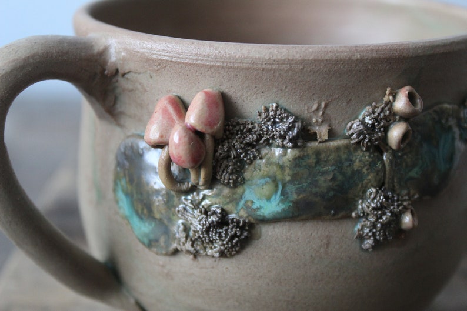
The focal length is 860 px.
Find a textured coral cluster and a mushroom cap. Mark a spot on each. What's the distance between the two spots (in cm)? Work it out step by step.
Textured coral cluster: at (253, 140), depth ≈ 20.0 cm
Mushroom cap: at (164, 120), depth ≈ 19.9 cm
Gap in the image plane ≈ 2.1 cm
Depth gap = 20.0 - 19.9 = 0.1 cm
Distance = √(gap in the image plane² + depth gap²) = √(2.1² + 0.1²) = 2.1 cm
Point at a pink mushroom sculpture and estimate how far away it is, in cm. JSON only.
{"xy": [186, 137], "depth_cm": 19.4}
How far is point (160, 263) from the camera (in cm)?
21.8
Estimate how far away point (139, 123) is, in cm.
21.5
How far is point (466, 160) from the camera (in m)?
0.226
